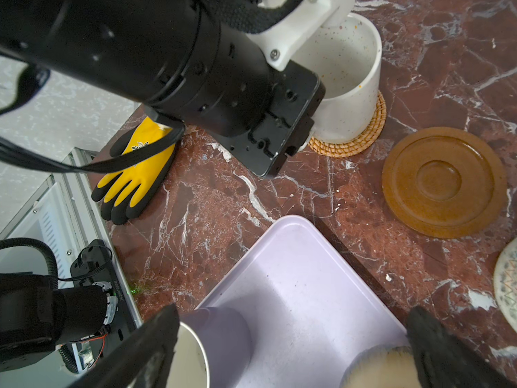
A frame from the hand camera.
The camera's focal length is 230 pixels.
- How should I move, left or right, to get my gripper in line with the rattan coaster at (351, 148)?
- right
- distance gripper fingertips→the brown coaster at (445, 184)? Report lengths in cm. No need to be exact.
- about 22 centimeters
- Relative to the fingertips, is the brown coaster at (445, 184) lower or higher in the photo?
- higher
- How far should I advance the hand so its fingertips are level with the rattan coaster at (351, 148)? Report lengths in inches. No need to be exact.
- about 8 inches
